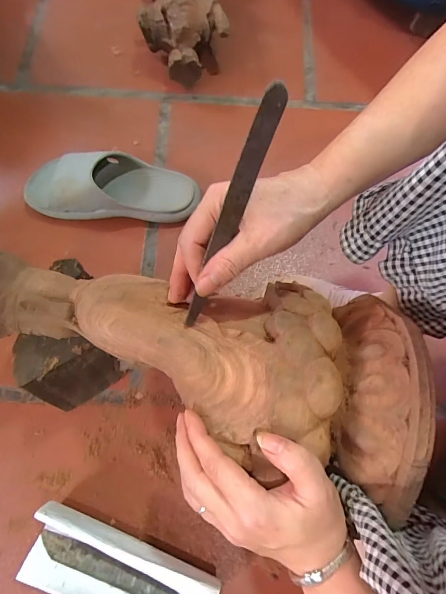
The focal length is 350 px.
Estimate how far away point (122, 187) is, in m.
0.486
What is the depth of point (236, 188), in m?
0.246
